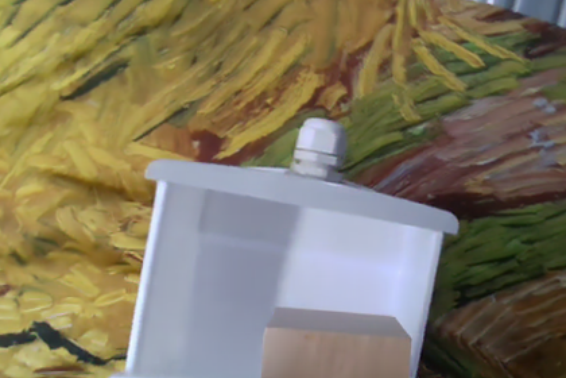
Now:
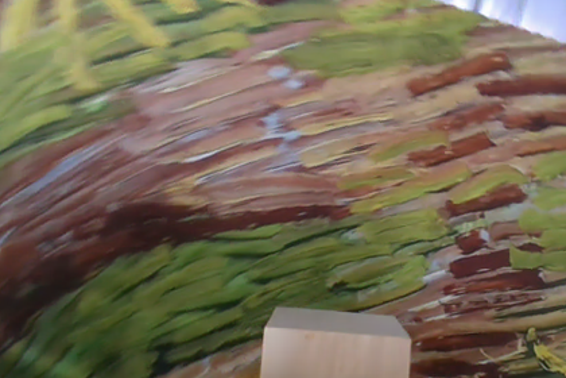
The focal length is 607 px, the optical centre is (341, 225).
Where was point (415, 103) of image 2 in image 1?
out of view
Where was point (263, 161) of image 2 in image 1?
[530, 161]
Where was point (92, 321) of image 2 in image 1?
hidden
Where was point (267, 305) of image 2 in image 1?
[533, 258]
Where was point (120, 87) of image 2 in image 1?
[434, 118]
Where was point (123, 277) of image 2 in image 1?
hidden
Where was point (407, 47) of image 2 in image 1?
out of view
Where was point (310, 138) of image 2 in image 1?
[561, 145]
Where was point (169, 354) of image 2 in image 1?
[467, 292]
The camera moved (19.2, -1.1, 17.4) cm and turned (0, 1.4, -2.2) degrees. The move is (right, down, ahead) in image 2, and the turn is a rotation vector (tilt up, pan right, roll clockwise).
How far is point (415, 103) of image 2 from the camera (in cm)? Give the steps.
Match in image 1: out of view, so can't triangulate
Depth by eye: about 34.2 cm
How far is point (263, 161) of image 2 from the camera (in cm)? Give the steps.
Match in image 1: (530, 161)
Lens distortion: small
Corrected for the turn = (530, 161) rotated by (0, -1.4, 2.2) degrees = (516, 168)
Parallax in x = 516 - 263 = 253 px
Pixels from centre = 516 - 341 = 175 px
Depth = (focal length * move right - pixels from centre * move ahead) / parallax = (607 * 19.2 - 175 * 17.4) / 253 = (11654.4 - 3045) / 253 = 8609.4 / 253 = 34.0 cm
